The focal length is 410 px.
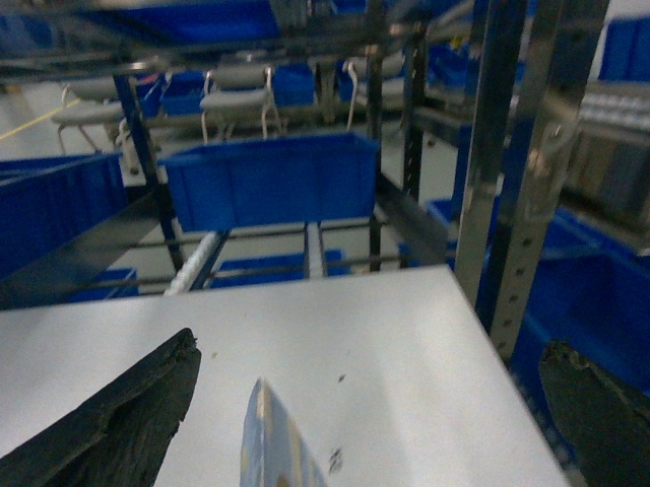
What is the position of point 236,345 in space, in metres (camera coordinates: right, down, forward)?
(-0.101, 0.100, 0.423)

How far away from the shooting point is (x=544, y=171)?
477mm

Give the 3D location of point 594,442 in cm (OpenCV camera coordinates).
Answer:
(5.4, 4.0, 8.2)

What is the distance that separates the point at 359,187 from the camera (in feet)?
2.981

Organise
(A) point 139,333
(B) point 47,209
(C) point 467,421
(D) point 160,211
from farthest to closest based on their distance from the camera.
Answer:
(D) point 160,211
(B) point 47,209
(A) point 139,333
(C) point 467,421

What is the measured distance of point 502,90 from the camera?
0.408 m

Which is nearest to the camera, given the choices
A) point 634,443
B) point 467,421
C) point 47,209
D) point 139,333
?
point 634,443

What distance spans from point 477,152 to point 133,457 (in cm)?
44.1

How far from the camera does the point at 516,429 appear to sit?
320mm

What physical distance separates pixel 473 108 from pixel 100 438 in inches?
17.45

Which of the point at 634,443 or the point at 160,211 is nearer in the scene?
the point at 634,443

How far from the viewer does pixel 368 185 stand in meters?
0.909

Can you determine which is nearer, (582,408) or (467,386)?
(582,408)

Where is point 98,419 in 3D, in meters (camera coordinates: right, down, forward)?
(-0.040, 0.029, 0.068)

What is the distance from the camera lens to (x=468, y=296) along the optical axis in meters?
0.543

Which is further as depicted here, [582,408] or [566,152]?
[566,152]

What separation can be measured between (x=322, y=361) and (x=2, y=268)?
62.9 cm

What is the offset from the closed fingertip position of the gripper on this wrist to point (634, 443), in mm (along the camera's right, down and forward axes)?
(46, 12, -28)

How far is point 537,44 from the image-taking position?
42.4 cm

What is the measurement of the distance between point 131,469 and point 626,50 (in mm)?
1392

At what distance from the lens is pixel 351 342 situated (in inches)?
16.37

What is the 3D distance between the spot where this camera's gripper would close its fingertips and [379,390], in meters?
0.281

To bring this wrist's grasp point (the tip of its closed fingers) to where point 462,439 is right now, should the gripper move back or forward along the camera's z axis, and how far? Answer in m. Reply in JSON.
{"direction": "forward", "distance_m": 0.215}

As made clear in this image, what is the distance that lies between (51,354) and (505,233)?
56.2 centimetres

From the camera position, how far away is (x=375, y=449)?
1.024 feet

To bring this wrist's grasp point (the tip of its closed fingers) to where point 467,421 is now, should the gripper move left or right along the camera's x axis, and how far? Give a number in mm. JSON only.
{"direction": "right", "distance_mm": 101}

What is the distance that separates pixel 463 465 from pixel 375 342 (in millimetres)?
143
